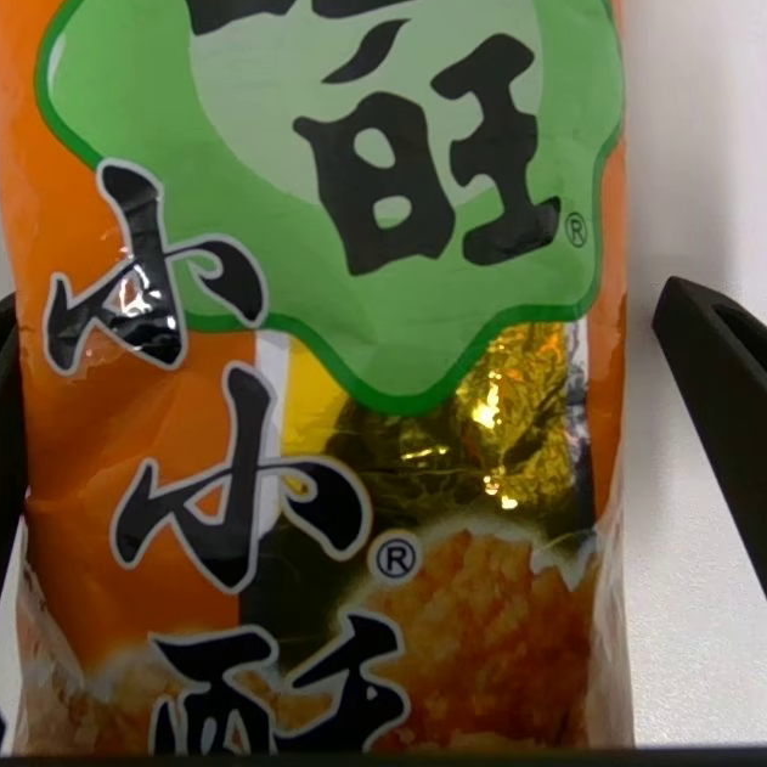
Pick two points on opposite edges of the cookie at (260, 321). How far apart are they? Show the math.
Actual span ≈ 7.5 cm
Endpoints: (19, 325), (625, 317)
Span in the image = √((625 - 19)² + (325 - 317)²) = 606 px
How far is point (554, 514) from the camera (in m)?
0.087
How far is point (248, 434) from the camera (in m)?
0.085
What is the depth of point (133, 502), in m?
0.088
